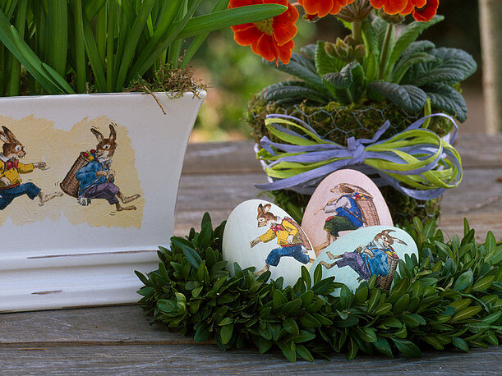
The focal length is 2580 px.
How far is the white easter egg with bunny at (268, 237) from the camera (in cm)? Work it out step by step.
Edges: (225, 222), (315, 258)
Real size ≈ 5.3 cm
Size in the image = √((315 − 225)² + (258 − 222)²) = 97 px
Distance = focal length × real size / size in the image = 2580 × 5.3 / 97 = 141.0 cm
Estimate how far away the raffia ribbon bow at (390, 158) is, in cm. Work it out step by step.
Edges: (257, 156), (459, 156)
Real size ≈ 11.7 cm
Size in the image = 459 − 257 = 202 px
Distance = focal length × real size / size in the image = 2580 × 11.7 / 202 = 149.4 cm
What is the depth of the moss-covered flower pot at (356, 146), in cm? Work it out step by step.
Edges: (257, 156), (462, 166)
Real size ≈ 12.0 cm
Size in the image = √((462 − 257)² + (166 − 156)²) = 205 px
Distance = focal length × real size / size in the image = 2580 × 12.0 / 205 = 151.0 cm
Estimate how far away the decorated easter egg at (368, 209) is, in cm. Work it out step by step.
Edges: (300, 224), (381, 193)
Real size ≈ 4.9 cm
Size in the image = √((381 − 300)² + (224 − 193)²) = 87 px
Distance = focal length × real size / size in the image = 2580 × 4.9 / 87 = 145.3 cm
